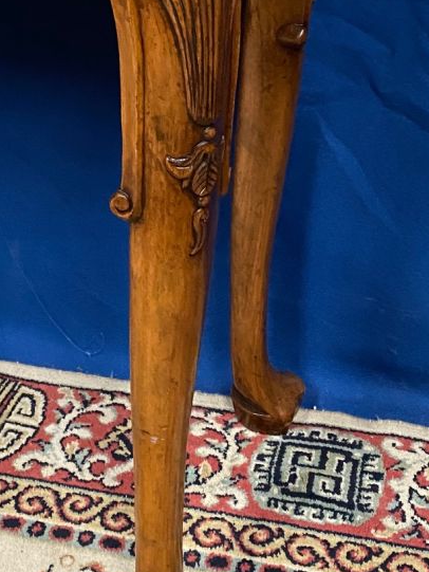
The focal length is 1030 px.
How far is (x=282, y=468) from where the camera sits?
110 cm

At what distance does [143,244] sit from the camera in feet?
2.23

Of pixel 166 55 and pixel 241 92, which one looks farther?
pixel 241 92

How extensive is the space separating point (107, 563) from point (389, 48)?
0.55m

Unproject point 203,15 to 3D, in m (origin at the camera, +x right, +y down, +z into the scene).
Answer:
(-0.01, -0.16, 0.59)

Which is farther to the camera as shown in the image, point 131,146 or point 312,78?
point 312,78

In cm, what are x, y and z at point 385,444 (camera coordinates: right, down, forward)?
(18, 16, 114)

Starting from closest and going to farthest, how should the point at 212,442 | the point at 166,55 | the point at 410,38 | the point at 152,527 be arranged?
the point at 166,55 → the point at 152,527 → the point at 410,38 → the point at 212,442

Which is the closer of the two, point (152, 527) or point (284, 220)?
point (152, 527)

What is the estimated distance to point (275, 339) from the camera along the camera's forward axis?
118 centimetres

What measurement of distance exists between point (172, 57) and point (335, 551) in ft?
1.88

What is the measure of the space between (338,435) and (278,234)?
226mm

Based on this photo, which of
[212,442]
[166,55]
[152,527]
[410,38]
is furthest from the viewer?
[212,442]

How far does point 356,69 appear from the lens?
0.99m

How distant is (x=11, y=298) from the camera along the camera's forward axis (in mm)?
1228

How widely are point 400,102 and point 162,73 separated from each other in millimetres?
450

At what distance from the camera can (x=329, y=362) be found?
3.85ft

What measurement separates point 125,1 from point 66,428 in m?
0.66

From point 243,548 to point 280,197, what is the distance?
33cm

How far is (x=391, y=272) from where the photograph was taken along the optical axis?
1099 millimetres

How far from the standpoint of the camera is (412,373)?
115 cm

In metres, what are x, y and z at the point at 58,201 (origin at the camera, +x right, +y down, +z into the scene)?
(-0.17, -0.09, 1.14)

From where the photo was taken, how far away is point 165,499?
0.79m
